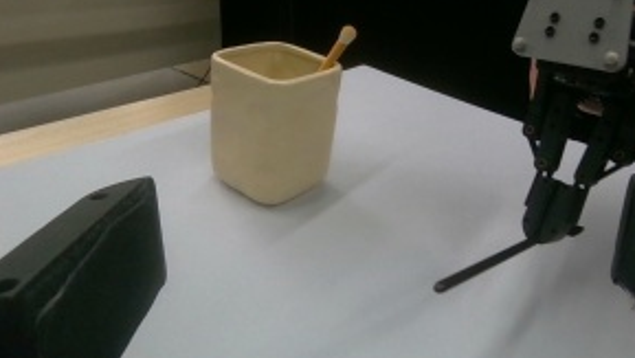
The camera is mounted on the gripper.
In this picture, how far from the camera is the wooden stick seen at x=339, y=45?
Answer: 0.376m
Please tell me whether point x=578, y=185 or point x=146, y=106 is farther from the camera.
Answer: Point x=146, y=106
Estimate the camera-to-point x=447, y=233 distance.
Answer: 0.388m
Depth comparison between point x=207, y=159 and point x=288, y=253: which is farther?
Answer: Point x=207, y=159
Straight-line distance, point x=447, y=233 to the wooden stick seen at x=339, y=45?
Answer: 0.176m
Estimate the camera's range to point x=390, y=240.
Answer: 0.373m
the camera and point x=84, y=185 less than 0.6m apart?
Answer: Yes
